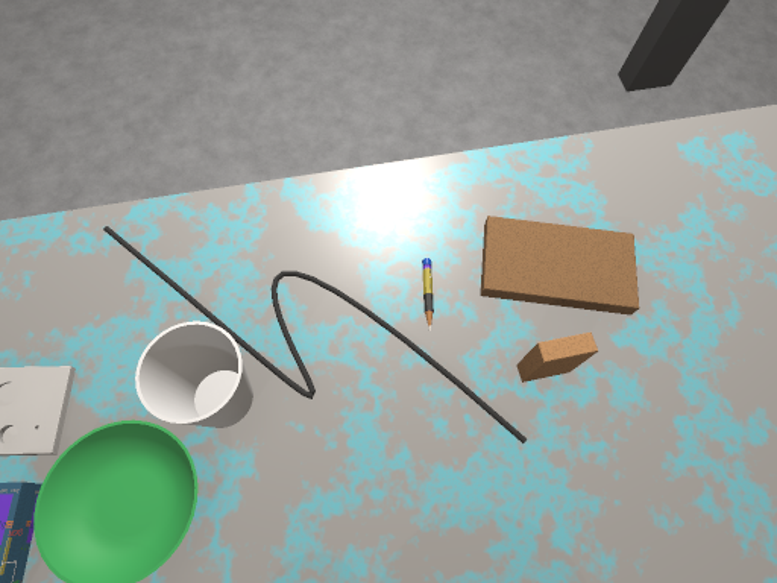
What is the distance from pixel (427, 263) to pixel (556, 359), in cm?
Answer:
18.6 cm.
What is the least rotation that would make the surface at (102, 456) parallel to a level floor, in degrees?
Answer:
36 deg.
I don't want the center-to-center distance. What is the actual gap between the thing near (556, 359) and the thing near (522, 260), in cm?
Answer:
5.8 cm.
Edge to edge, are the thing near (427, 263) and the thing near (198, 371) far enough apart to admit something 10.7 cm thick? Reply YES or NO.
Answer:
YES.
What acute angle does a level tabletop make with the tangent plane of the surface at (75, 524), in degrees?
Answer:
33 deg.
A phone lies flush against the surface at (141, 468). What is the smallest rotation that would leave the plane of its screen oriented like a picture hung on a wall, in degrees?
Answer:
89 deg.
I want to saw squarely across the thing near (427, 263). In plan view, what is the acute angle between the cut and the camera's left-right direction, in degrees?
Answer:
5 deg.
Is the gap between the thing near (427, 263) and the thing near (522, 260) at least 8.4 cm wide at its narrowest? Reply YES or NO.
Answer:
NO.
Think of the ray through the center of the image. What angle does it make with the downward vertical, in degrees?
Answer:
24 deg.
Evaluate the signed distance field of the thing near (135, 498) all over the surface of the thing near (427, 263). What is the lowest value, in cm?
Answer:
26.9 cm.
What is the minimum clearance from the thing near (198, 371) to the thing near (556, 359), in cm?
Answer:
27.1 cm.
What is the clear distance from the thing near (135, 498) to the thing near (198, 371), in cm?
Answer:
1.8 cm.
